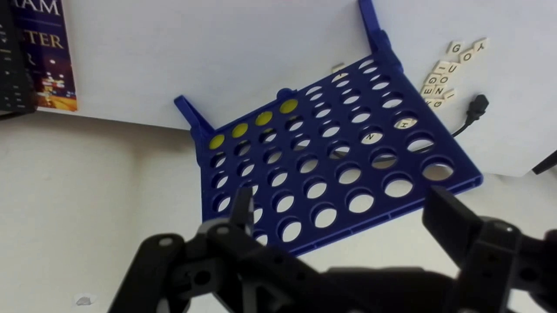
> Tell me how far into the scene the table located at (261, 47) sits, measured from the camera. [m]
about 0.395 m
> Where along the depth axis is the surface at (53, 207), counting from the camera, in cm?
about 38.3 cm
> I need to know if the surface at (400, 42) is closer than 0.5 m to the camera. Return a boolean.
true
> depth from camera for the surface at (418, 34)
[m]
about 0.420 m
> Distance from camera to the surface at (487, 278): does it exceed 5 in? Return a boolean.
false
